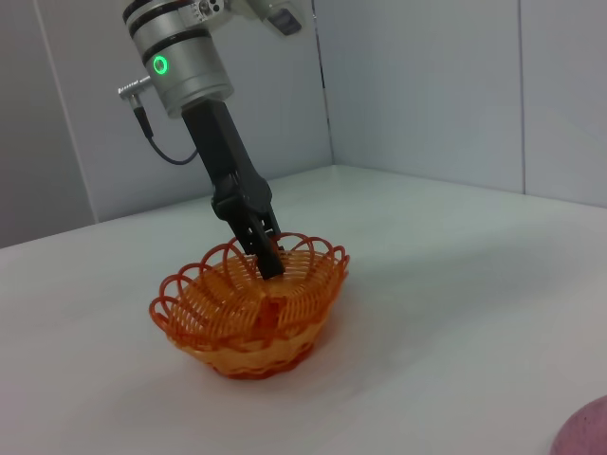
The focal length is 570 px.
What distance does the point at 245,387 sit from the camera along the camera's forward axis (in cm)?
34.4

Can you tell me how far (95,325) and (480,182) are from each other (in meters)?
0.464

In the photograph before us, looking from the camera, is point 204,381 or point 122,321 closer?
point 204,381

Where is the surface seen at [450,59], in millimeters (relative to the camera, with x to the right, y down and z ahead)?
(166, -201, 684)

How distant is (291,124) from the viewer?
3.061 ft

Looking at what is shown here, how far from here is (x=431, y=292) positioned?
1.425 ft

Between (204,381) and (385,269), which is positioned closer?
(204,381)

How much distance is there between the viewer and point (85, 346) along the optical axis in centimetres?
42.9

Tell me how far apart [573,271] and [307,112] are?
589 mm

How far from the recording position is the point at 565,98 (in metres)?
0.565

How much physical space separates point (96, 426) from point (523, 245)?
0.363 m

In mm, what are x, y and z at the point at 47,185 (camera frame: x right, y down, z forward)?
(-373, -62, 826)

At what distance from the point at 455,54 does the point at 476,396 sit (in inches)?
18.82

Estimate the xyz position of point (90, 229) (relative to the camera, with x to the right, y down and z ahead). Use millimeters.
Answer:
(-290, 2, 766)

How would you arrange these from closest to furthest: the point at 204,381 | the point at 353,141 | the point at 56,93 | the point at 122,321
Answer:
the point at 204,381
the point at 122,321
the point at 56,93
the point at 353,141

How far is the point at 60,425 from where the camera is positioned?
1.091 ft

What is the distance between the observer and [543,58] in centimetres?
57.4

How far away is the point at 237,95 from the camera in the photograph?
0.881 meters

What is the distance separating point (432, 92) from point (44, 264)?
0.503m

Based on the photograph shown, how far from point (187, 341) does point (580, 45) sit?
0.445 metres

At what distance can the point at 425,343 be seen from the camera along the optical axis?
36.4 cm

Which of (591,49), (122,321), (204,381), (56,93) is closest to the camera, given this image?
(204,381)

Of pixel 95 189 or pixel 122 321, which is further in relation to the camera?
pixel 95 189
